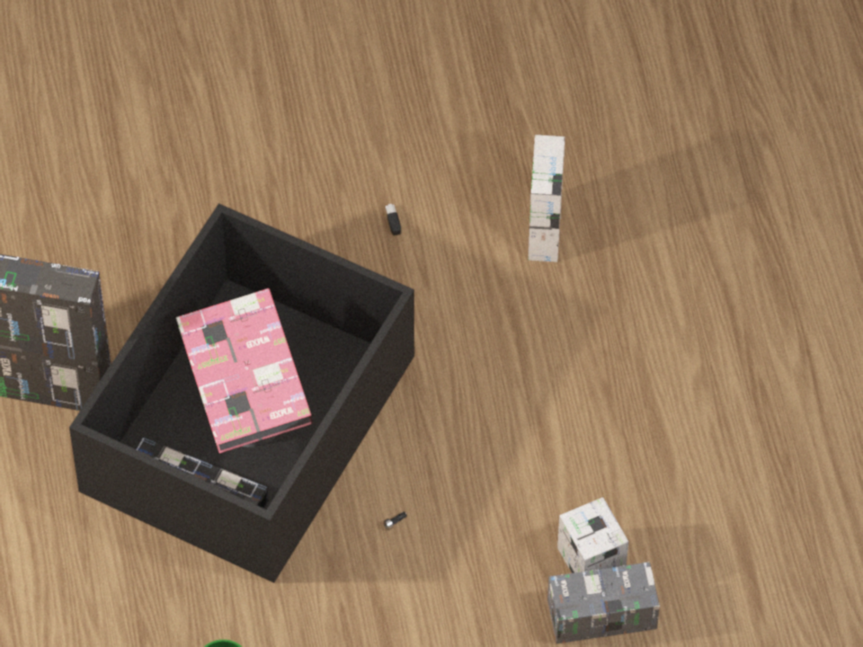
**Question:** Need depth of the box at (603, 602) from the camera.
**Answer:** about 507 centimetres

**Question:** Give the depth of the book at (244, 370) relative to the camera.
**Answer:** about 516 centimetres

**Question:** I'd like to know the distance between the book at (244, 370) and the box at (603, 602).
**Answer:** about 57 centimetres

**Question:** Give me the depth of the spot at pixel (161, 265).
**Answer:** about 543 centimetres

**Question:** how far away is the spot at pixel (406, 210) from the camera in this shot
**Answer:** about 548 centimetres

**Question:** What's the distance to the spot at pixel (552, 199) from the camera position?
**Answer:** about 530 centimetres

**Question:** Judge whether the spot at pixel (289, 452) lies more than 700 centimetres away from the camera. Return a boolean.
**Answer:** false

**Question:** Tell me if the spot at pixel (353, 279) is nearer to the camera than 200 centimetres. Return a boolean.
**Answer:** false

